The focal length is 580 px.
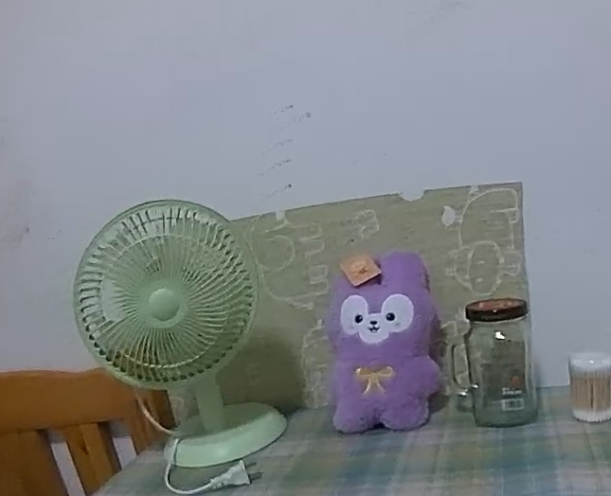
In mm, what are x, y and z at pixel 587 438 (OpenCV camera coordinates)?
(295, 195, 538)

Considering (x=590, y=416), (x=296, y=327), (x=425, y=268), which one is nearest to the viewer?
(x=590, y=416)

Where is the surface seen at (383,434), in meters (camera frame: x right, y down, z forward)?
(0.090, 0.220, 0.664)

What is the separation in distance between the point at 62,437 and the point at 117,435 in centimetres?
12.8

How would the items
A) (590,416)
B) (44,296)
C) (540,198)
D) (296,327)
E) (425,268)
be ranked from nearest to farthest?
(590,416)
(540,198)
(425,268)
(296,327)
(44,296)

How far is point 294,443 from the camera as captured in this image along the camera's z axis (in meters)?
0.692

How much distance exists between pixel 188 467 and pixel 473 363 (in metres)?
0.368

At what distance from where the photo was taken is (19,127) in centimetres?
93.9

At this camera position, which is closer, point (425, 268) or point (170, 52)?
point (425, 268)

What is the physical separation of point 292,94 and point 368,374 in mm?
390

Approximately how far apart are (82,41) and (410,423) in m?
0.793

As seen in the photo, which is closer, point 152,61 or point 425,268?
point 425,268

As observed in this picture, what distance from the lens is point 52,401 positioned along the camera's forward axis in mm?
936

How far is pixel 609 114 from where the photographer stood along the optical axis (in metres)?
0.659

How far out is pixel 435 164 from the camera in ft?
2.410

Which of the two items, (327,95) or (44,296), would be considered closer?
(327,95)

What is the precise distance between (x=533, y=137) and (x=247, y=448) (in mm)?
525

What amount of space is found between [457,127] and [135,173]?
0.467m

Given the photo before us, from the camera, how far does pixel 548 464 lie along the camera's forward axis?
0.501m

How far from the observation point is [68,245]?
919mm

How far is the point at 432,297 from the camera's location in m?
0.749

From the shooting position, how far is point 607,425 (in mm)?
557

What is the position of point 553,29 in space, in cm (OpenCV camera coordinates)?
(28.7, -30.0, 67.3)
